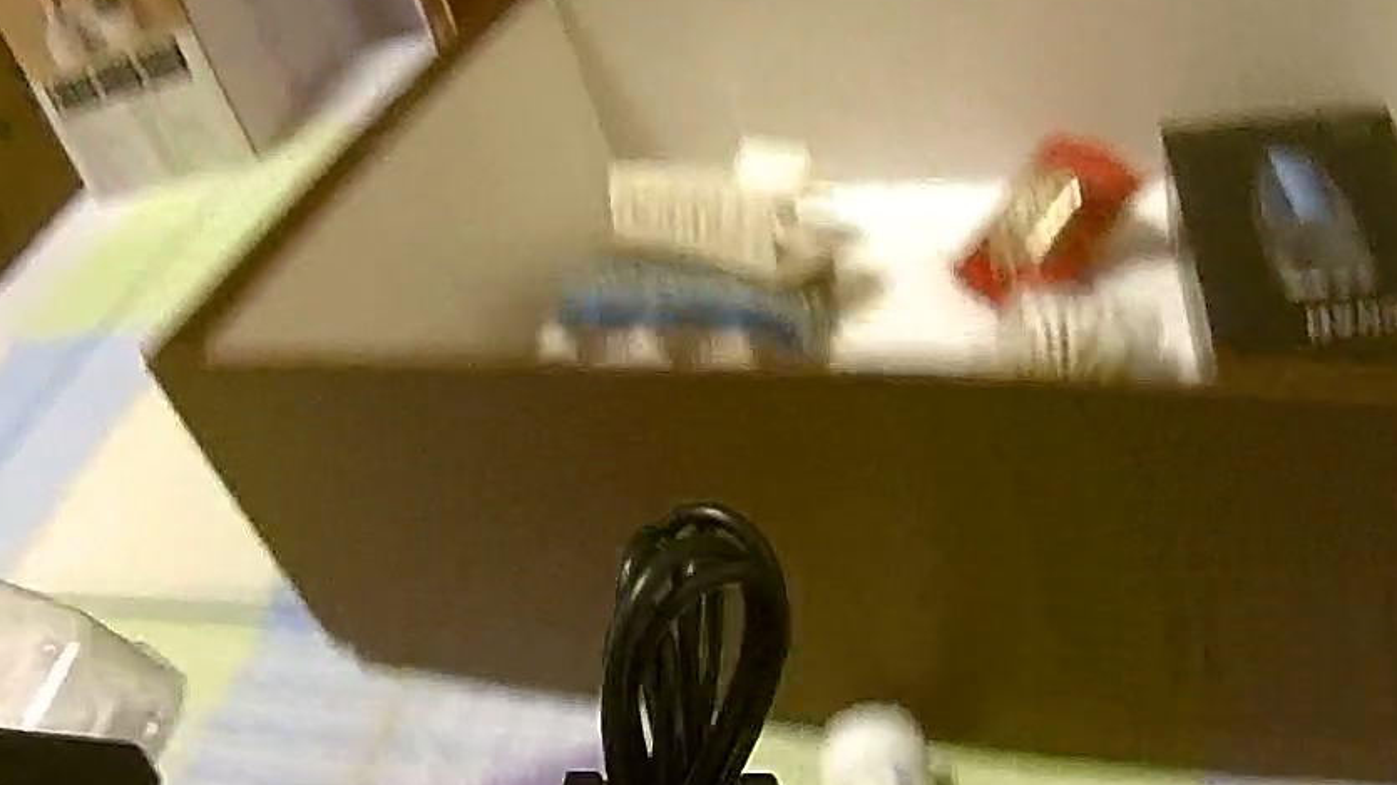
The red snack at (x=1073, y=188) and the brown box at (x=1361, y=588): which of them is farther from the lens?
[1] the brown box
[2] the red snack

[2] the red snack

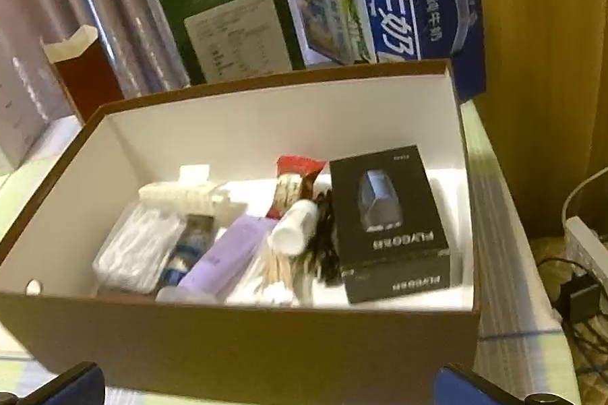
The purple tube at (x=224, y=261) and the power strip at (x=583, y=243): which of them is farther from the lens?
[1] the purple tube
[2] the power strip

[2] the power strip

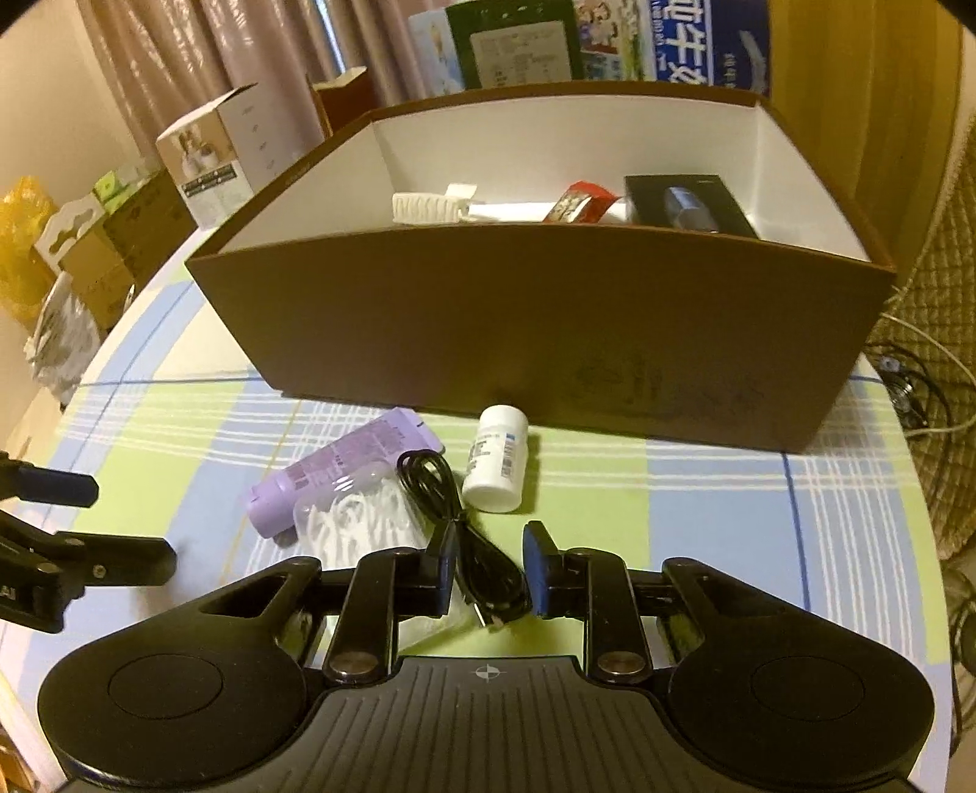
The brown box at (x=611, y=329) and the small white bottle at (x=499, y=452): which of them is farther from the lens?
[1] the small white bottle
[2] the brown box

[1] the small white bottle

